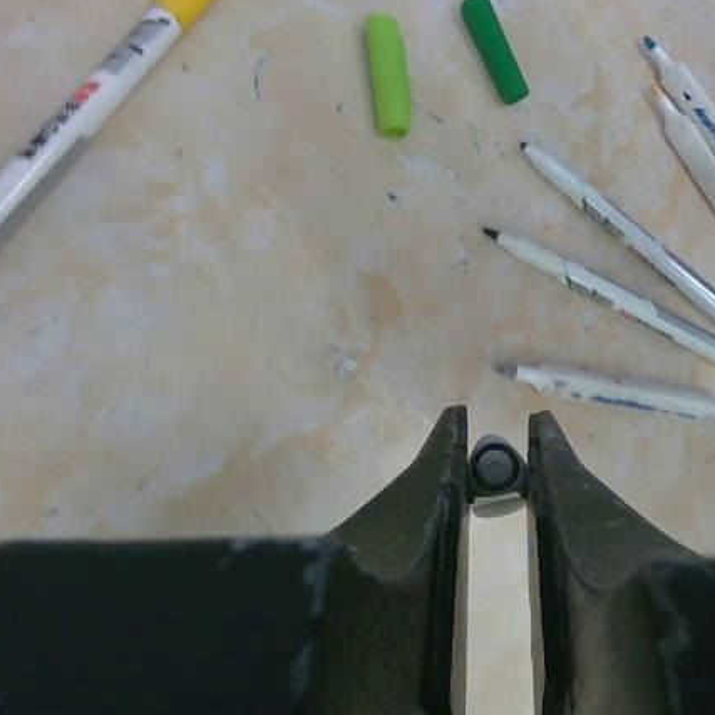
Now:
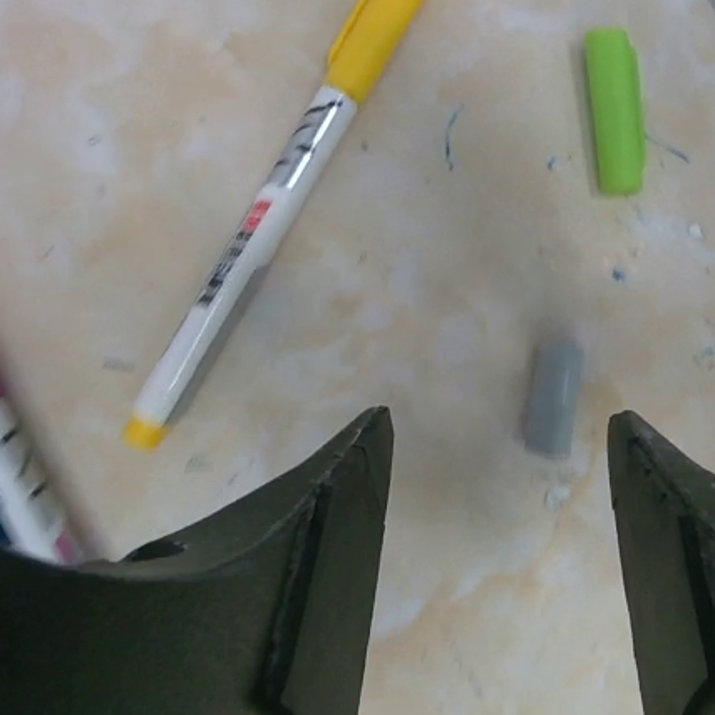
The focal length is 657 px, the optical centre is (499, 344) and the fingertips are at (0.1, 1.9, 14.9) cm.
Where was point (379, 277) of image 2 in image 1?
[192, 170]
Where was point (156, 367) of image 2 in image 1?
out of view
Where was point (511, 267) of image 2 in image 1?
[308, 179]
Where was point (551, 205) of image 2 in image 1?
[340, 137]
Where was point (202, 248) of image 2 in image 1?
[22, 120]
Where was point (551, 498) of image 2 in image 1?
[341, 369]
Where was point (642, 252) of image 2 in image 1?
[410, 182]
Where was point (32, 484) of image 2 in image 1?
out of view
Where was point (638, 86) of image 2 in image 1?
[406, 64]
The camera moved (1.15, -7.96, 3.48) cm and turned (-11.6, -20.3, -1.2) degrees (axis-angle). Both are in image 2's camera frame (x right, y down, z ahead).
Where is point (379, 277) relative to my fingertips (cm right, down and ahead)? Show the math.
Match in image 1: (192, 170)
Lens distortion: small
Corrected for the turn = (192, 170) rotated by (11.6, 20.3, 1.2) degrees = (438, 37)
Shift in y = 37 - 277 = -240 px
Pixels from centre = 37 - 344 = -307 px
Depth = (focal length · move down - pixels from centre · move ahead) / shift = (657 · (-7.96) - (-307) · 3.48) / (-240) = (-5229.72 - (-1068.36)) / (-240) = -4161.36 / (-240) = 17.3 cm
Right of the camera = (x - centre x) · depth / focal length = (379 - 499) · 17.3 / 657 = -3.2 cm
Down from the camera = (y - centre y) · depth / focal length = (277 - 344) · 17.3 / 657 = -1.8 cm
Offset = (right, down, depth) - fingertips = (-3.2, -1.8, 17.3) - (0.1, 1.9, 14.9) = (-3.3, -3.7, 2.4) cm
Between the fingers? no
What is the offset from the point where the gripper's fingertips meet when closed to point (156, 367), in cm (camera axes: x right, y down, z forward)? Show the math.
Match in image 1: out of view, so can't triangulate
Depth by eye ≈ 16.0 cm
Right of the camera = (x - centre x) · depth / focal length = (156 - 499) · 16.0 / 657 = -8.4 cm
Down from the camera = (y - centre y) · depth / focal length = (367 - 344) · 16.0 / 657 = 0.6 cm
Offset = (right, down, depth) - fingertips = (-8.4, 0.6, 16.0) - (0.1, 1.9, 14.9) = (-8.5, -1.3, 1.1) cm
Between the fingers? no
